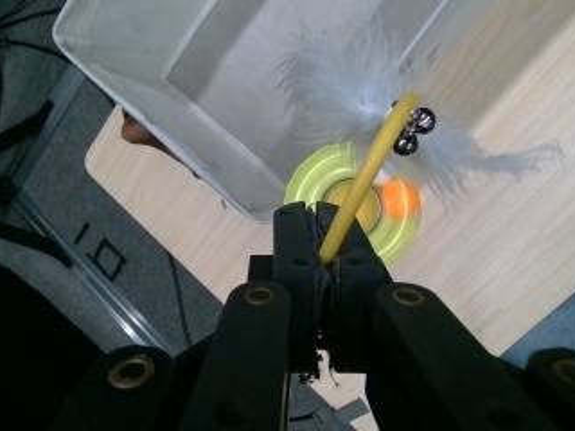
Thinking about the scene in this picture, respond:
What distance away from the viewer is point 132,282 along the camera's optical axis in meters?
1.343

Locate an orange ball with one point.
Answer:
(399,200)

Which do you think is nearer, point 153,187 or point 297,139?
point 297,139

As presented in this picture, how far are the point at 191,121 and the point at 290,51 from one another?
0.153 meters

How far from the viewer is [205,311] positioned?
4.202 ft

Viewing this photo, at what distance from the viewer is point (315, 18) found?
0.475 metres

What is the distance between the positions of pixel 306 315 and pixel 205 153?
0.323m

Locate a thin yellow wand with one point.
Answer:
(363,180)

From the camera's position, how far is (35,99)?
136.0 cm

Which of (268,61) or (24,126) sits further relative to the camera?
(24,126)

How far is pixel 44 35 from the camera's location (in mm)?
1321

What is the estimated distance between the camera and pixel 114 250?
134.4 cm

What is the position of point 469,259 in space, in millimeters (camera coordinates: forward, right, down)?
(469, 217, 52)

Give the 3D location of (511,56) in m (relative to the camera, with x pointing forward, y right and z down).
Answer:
(0.433, 0.246, -0.175)

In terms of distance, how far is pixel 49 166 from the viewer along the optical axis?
1378mm

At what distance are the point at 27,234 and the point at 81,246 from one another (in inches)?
7.09

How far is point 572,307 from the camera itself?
0.474 meters

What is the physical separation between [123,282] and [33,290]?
306mm

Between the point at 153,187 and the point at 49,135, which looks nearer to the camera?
the point at 153,187
